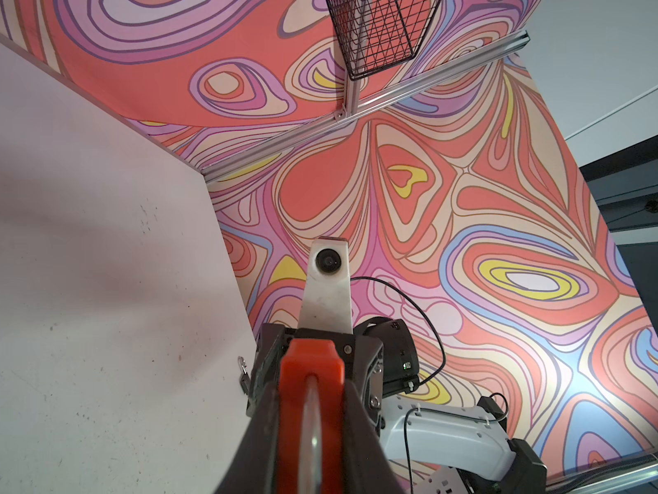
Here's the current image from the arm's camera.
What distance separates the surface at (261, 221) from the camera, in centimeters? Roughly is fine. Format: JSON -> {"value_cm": 79}
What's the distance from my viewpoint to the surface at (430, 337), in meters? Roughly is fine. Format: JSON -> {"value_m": 0.75}
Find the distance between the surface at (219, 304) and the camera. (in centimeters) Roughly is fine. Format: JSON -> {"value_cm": 57}
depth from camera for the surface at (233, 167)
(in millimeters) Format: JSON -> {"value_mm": 792}
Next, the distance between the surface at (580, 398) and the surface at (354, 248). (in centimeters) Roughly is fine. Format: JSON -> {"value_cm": 65}
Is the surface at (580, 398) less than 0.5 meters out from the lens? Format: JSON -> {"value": false}
